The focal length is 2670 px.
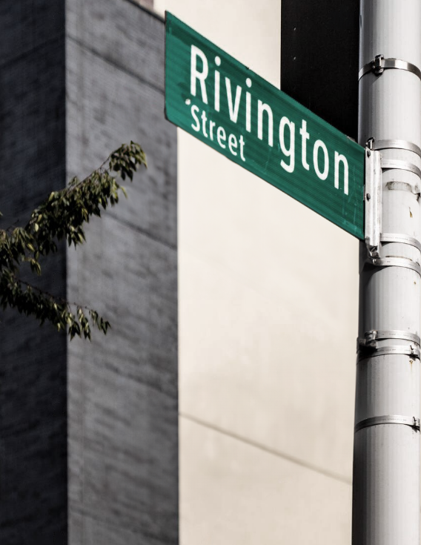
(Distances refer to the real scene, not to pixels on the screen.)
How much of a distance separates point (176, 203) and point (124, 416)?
4.86 metres

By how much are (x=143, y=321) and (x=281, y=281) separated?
599cm

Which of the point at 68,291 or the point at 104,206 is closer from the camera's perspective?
the point at 104,206

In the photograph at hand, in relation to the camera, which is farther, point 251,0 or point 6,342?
point 251,0

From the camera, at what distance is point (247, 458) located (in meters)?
43.8

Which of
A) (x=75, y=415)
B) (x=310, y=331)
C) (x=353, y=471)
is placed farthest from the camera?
(x=310, y=331)

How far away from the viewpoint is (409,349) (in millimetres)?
10234

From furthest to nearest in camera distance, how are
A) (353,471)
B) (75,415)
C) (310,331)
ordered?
(310,331)
(75,415)
(353,471)

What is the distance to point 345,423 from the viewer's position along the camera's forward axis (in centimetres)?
4850

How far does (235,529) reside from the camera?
1670 inches

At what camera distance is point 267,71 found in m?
48.8

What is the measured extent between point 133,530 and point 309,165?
28.8 metres

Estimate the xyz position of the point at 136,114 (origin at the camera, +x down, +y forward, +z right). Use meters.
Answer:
(-2.54, 42.88, -1.19)

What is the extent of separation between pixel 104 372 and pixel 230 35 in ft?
33.9

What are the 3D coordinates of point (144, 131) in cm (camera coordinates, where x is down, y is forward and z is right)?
(-227, 4294, -106)

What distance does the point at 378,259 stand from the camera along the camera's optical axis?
1049 cm

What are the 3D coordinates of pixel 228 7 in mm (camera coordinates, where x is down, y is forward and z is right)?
(-4765, 48012, 327)

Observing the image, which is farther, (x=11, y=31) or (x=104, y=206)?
(x=11, y=31)

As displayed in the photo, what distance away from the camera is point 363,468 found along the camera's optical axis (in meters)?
9.94

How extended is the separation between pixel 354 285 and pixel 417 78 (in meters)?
39.5

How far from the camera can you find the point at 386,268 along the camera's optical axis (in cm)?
1045

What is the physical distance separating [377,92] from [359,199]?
0.47 metres

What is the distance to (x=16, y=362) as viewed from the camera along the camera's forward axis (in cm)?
3965
